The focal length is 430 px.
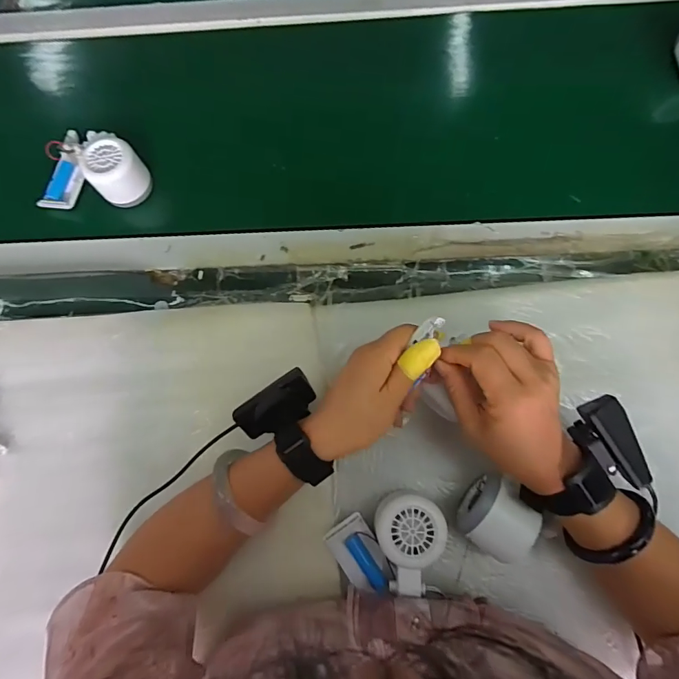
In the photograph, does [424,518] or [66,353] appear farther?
[66,353]

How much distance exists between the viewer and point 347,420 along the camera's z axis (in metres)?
0.327

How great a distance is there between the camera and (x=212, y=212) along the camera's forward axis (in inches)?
33.26

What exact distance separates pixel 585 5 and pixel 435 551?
2.287ft

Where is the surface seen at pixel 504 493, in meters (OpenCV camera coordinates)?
(0.137, 0.128, 0.357)

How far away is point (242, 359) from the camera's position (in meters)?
0.452

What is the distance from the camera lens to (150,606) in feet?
1.008

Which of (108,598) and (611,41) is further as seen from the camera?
(611,41)

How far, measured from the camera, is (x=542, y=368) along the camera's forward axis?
319mm

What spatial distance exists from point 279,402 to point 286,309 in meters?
0.128

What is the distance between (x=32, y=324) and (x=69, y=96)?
1.431 ft

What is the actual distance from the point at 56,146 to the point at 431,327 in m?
0.492

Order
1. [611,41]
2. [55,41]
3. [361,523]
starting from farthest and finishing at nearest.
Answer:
[55,41]
[611,41]
[361,523]

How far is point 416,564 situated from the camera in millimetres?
349

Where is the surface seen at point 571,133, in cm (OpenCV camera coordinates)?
(33.3, -29.5, 61.5)

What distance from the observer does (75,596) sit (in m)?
0.312

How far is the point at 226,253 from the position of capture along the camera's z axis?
479 mm

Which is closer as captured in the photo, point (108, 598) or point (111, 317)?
point (108, 598)

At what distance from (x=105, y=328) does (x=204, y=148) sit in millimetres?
486

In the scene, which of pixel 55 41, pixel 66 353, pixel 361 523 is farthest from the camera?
pixel 55 41

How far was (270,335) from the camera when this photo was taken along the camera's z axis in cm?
45.4

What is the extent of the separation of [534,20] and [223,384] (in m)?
0.646

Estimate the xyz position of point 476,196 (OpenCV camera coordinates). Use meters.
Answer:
(0.234, -0.244, 0.731)
